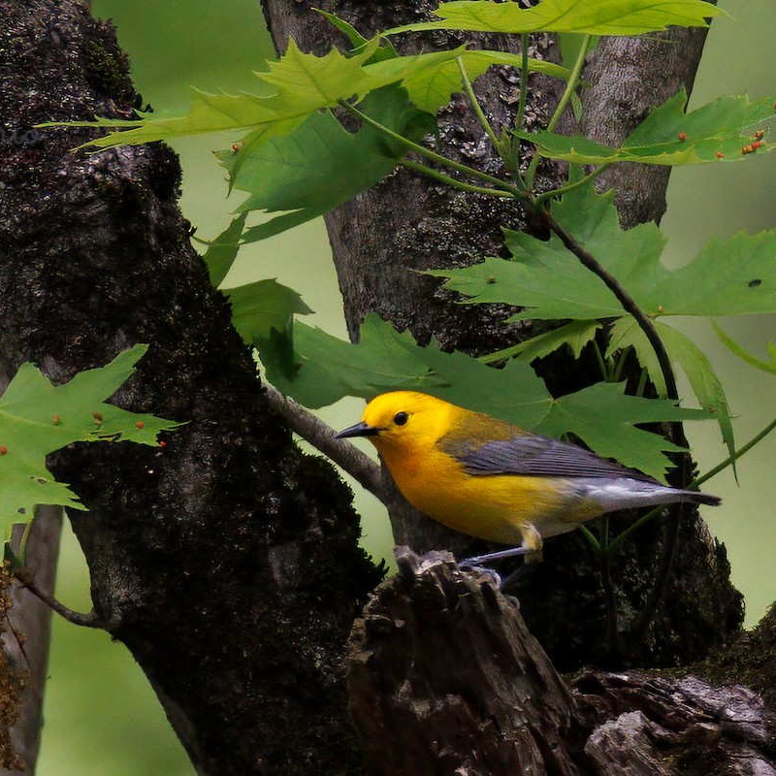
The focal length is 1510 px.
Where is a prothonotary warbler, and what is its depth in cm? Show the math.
Position in the image: (500, 474)
Edges: (339, 433), (716, 502)
Size in the image = √((716 − 339)² + (502 − 433)²) = 383 px
Actual size ≈ 13.6 cm
Depth = focal length × actual size ÷ size in the image = 1510 × 13.6 ÷ 383 = 53.6 cm
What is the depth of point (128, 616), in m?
0.50
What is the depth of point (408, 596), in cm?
42.9
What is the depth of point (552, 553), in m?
0.54
